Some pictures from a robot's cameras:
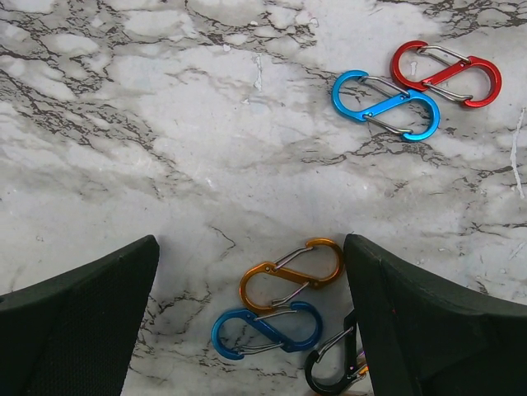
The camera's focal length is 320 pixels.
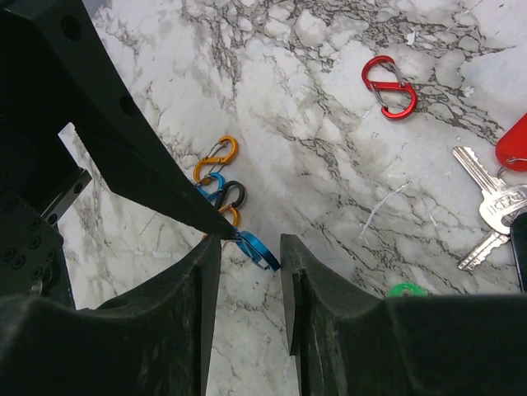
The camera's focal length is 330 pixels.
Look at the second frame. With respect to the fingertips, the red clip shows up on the right side of the frame.
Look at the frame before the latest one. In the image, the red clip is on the right.
